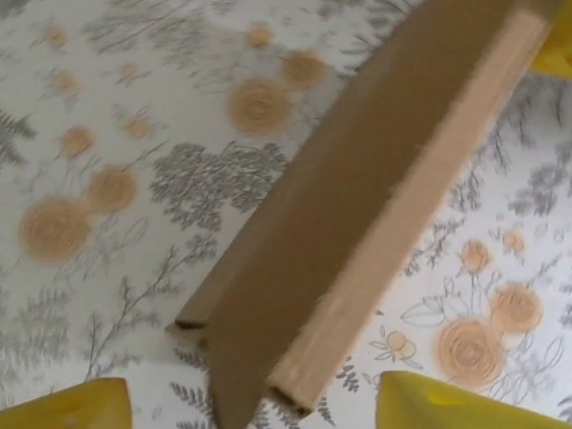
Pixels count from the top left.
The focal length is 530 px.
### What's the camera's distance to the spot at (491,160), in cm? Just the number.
34.9

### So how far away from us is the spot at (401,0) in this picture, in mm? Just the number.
378

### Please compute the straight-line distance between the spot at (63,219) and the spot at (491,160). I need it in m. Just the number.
0.270

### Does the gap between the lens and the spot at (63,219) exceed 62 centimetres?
No.

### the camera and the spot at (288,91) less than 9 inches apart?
No.

